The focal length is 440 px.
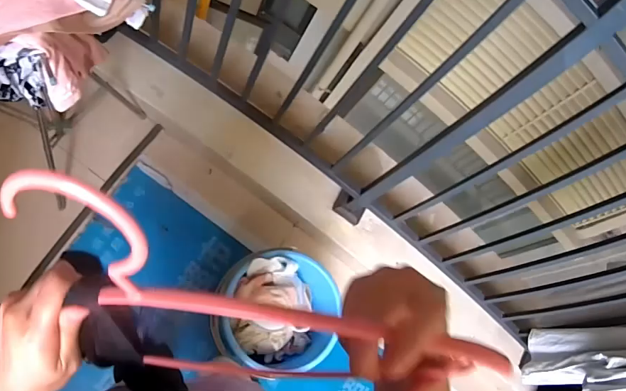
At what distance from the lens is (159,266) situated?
130.4cm

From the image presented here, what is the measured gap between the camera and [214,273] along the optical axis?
1.349m

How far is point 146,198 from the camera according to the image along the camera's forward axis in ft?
4.438

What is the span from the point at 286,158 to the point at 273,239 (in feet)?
0.921

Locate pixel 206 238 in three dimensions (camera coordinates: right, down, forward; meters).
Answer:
(-0.344, 0.141, 1.390)

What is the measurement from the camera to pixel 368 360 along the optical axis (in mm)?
221

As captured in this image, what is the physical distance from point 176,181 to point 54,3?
874 mm

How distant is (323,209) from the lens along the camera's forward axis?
4.890 ft

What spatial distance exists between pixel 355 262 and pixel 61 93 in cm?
107.1

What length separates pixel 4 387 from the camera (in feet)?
0.739

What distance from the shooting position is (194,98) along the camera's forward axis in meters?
1.369

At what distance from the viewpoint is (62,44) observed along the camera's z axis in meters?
0.650

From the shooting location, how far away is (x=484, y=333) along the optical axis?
4.958 ft

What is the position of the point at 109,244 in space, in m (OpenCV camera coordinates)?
(-0.634, 0.155, 1.261)

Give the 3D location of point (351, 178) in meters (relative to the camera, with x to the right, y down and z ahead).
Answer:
(0.137, -0.060, 1.559)
